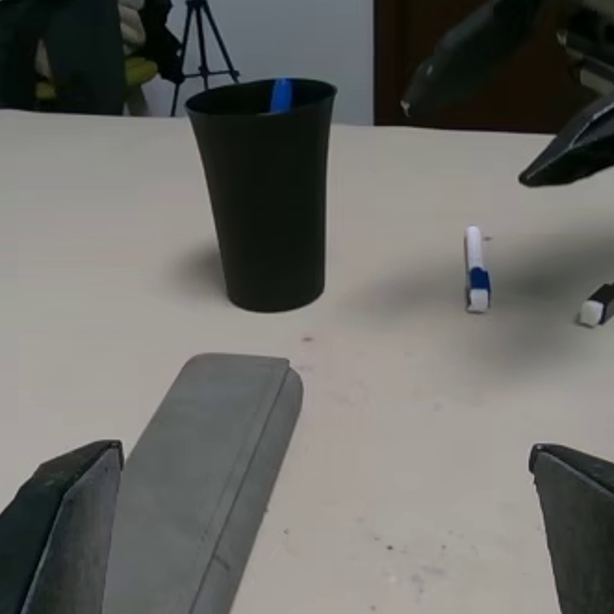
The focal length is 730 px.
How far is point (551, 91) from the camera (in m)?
1.885
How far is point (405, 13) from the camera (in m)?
1.980
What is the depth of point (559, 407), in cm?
32.0
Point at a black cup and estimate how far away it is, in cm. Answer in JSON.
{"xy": [262, 158], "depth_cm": 36.3}
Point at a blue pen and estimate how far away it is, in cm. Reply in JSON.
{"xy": [282, 89], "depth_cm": 40.8}
